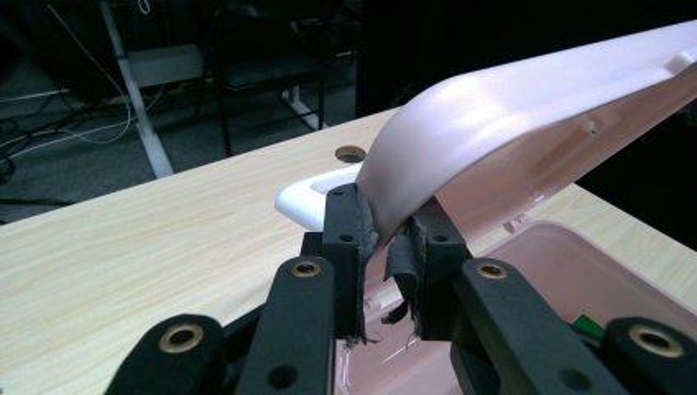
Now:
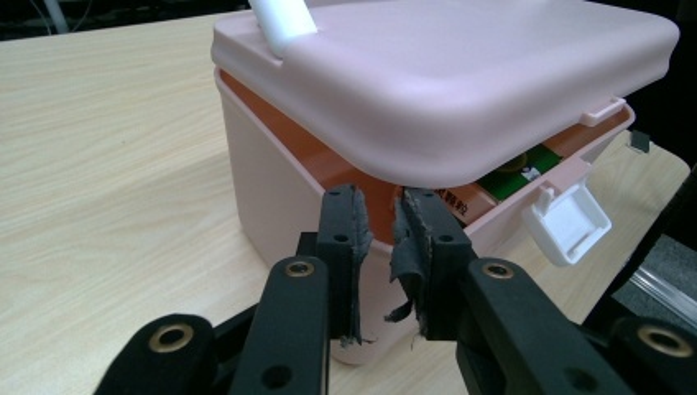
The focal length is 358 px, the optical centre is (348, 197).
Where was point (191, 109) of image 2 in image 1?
[273, 272]
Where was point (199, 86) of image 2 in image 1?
[278, 239]
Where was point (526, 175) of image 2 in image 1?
out of view
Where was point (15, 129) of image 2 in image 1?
[120, 306]
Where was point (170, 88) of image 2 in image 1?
[251, 243]
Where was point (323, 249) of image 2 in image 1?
on the gripper
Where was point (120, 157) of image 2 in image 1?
hidden
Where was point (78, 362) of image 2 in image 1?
out of view
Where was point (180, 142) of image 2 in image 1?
hidden
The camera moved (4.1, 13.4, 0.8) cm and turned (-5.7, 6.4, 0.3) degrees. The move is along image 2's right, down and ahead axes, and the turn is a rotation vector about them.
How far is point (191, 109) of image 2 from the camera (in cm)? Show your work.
In image 1: (273, 272)
Lens distortion: small
Corrected for the turn = (273, 272) rotated by (5.7, -6.4, -0.3) degrees = (232, 238)
Parallax in y = 238 − 109 = 129 px
Pixels from centre = 238 − 197 = 41 px
Depth = (focal length × move down − pixels from centre × move ahead) ÷ parallax = (358 × 13.4 − 41 × 0.8) ÷ 129 = (4797.2 − 32.8) ÷ 129 = 4764.4 ÷ 129 = 36.9 cm
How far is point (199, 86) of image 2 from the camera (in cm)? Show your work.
In image 1: (278, 239)
Lens distortion: small
Corrected for the turn = (278, 239) rotated by (5.7, -6.4, -0.3) degrees = (236, 204)
Parallax in y = 204 − 86 = 118 px
Pixels from centre = 204 − 197 = 7 px
Depth = (focal length × move down − pixels from centre × move ahead) ÷ parallax = (358 × 13.4 − 7 × 0.8) ÷ 118 = (4797.2 − 5.6) ÷ 118 = 4791.6 ÷ 118 = 40.6 cm
